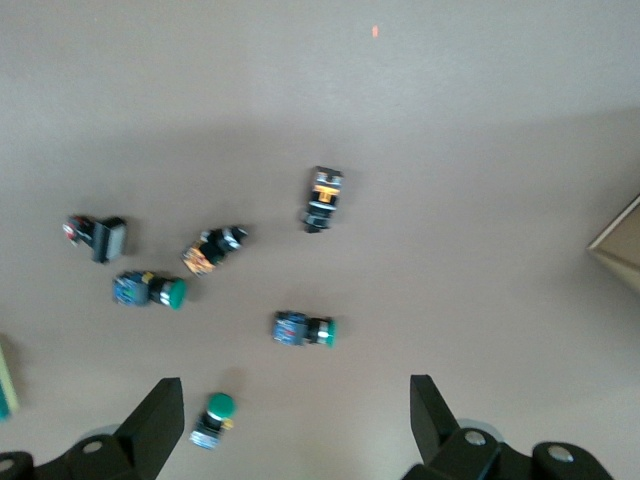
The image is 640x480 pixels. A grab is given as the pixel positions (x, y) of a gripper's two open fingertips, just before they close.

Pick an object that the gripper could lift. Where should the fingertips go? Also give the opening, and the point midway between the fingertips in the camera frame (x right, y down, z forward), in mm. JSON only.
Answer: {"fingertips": [[153, 265], [154, 306]], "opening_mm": 57, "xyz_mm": [-211, 56, 482]}

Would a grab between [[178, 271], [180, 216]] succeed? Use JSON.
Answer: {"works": false, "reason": "slips"}

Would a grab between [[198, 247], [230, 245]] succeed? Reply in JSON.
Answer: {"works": false, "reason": "too_narrow"}

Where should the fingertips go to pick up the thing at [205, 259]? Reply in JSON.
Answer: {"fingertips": [[198, 226], [232, 260]]}

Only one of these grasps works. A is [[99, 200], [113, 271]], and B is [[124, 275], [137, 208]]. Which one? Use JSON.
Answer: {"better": "A", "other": "slips"}

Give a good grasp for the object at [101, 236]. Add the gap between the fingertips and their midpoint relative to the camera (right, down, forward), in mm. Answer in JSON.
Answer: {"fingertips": [[93, 266], [106, 198]], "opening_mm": 90, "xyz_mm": [-265, -9, 457]}

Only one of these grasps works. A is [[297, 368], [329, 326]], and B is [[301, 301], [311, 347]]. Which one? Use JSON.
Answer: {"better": "B", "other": "finger_hits_object"}

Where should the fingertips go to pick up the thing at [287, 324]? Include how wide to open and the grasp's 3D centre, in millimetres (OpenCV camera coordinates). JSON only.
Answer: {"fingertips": [[271, 327], [338, 328]], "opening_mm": 88, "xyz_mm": [-23, 114, 513]}

